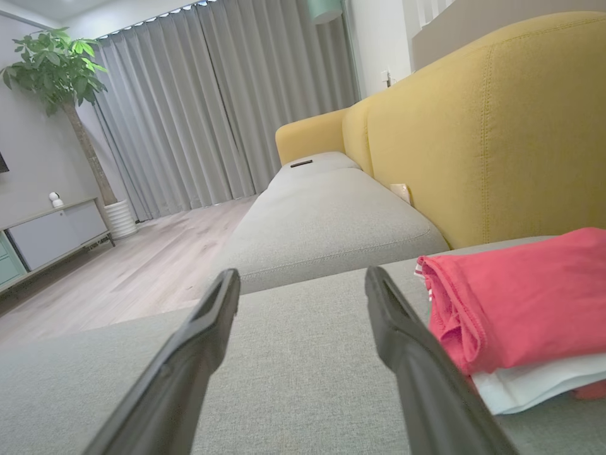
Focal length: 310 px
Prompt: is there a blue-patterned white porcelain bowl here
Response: no

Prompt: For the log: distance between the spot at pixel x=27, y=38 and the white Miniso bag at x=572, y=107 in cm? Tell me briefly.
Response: There isn't a white Miniso bag in this view.

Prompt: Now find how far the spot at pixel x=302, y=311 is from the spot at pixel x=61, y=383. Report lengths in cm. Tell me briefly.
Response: The spot at pixel x=61, y=383 and the spot at pixel x=302, y=311 are 30.4 cm apart.

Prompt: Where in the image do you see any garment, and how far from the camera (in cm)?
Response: x=563, y=296, 21.1 cm

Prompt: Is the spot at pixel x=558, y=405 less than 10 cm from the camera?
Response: no

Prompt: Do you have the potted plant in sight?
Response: yes

